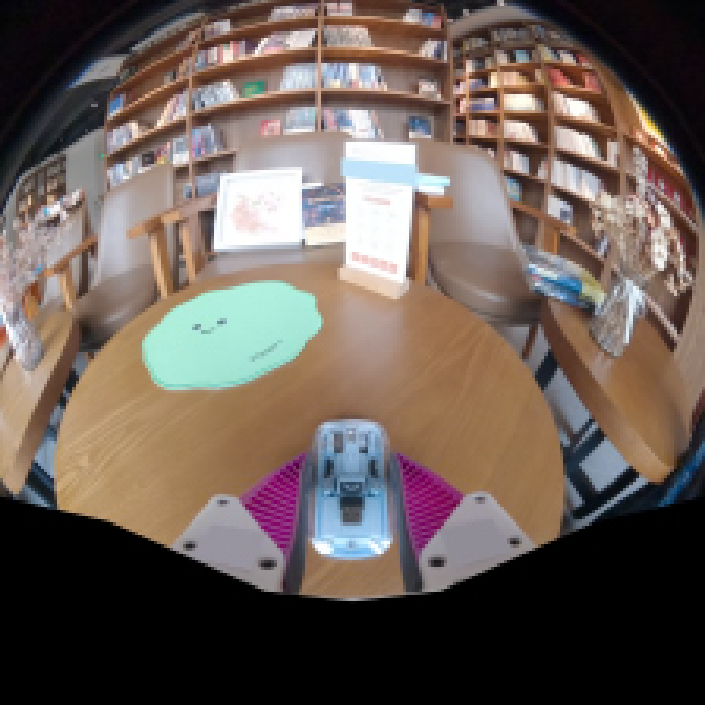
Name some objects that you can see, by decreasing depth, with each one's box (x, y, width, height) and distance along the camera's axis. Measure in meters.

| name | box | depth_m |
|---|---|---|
| dark book | [409, 116, 22, 22] | 1.396 |
| brown leather chair | [195, 132, 154, 148] | 0.811 |
| dark book | [302, 183, 44, 62] | 0.807 |
| brown leather chair | [415, 142, 126, 185] | 0.800 |
| white framed picture | [214, 167, 88, 85] | 0.792 |
| mint green placemat | [142, 280, 179, 110] | 0.313 |
| white sign with wooden base | [340, 142, 75, 157] | 0.308 |

